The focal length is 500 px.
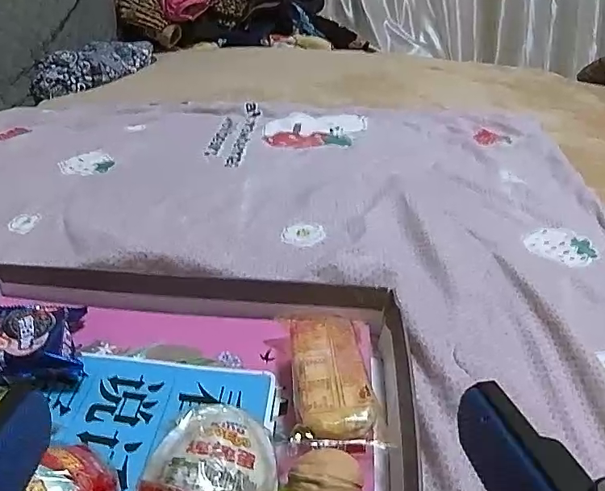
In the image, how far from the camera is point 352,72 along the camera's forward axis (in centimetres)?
112.7

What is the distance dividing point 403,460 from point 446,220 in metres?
0.264

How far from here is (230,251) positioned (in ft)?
1.299

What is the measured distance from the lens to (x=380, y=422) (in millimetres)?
237

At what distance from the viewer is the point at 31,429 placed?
0.310ft

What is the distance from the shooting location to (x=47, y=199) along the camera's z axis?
1.566ft

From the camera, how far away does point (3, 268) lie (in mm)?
336

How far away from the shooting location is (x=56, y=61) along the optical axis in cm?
107.4

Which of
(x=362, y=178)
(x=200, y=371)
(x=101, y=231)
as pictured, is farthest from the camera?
(x=362, y=178)

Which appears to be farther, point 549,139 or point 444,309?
point 549,139

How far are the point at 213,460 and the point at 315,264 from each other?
0.731 ft

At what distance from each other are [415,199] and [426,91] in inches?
23.20

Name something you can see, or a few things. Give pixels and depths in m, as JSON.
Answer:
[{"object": "blue Oreo pack", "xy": [33, 339], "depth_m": 0.271}, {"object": "walnut", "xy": [325, 481], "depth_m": 0.199}, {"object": "orange biscuit pack", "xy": [331, 379], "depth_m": 0.254}, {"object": "shallow box tray", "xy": [404, 455], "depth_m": 0.226}]

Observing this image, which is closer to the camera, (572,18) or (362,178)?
(362,178)

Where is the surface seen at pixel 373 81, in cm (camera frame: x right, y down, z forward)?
(16.2, -36.1, 104.6)

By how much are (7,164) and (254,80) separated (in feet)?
2.018

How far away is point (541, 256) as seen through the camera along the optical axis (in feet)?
1.300

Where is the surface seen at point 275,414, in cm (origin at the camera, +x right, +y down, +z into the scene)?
(-1.4, 9.5, 26.6)
